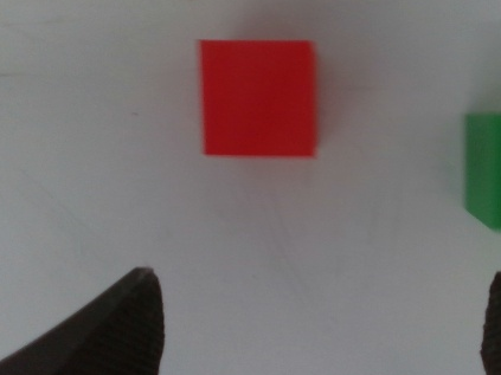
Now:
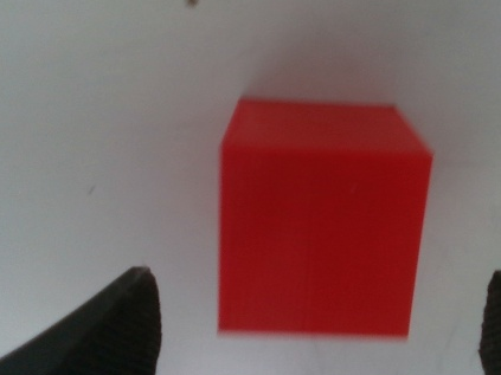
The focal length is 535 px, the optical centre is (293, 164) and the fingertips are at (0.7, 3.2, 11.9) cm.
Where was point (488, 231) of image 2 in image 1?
[388, 135]
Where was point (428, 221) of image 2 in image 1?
[348, 129]
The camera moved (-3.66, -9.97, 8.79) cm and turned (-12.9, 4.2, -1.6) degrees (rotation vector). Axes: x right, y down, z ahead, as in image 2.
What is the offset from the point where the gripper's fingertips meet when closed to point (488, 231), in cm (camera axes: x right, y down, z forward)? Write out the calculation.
Same point in image 1: (388, 135)
Lens distortion: small
Without the rotation = (388, 135) rotated by (12.9, -4.2, 1.6) degrees = (353, 14)
Parallax in y = 14 − 231 = -217 px
Pixels from centre = 14 − 164 = -150 px
Depth = (focal length × move down − pixels from centre × move ahead) / parallax = (535 × (-9.97) − (-150) × 8.79) / (-217) = (-5333.95 − (-1318.5)) / (-217) = -4015.45 / (-217) = 18.5 cm
Right of the camera = (x − centre x) × depth / focal length = (488 − 293) × 18.5 / 535 = 6.7 cm
Down from the camera = (y − centre y) × depth / focal length = (231 − 164) × 18.5 / 535 = 2.3 cm
Offset = (right, down, depth) − fingertips = (6.7, 2.3, 18.5) − (0.7, 3.2, 11.9) = (6.0, -0.9, 6.6) cm
Between the fingers? no
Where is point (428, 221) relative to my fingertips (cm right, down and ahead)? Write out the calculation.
Same point in image 1: (348, 129)
Lens distortion: small
Without the rotation = (348, 129) rotated by (12.9, -4.2, 1.6) degrees = (313, 6)
Parallax in y = 6 − 221 = -215 px
Pixels from centre = 6 − 164 = -158 px
Depth = (focal length × move down − pixels from centre × move ahead) / parallax = (535 × (-9.97) − (-158) × 8.79) / (-215) = (-5333.95 − (-1388.82)) / (-215) = -3945.13 / (-215) = 18.3 cm
Right of the camera = (x − centre x) × depth / focal length = (428 − 293) × 18.3 / 535 = 4.6 cm
Down from the camera = (y − centre y) × depth / focal length = (221 − 164) × 18.3 / 535 = 1.9 cm
Offset = (right, down, depth) − fingertips = (4.6, 1.9, 18.3) − (0.7, 3.2, 11.9) = (3.9, -1.3, 6.4) cm
Between the fingers? no
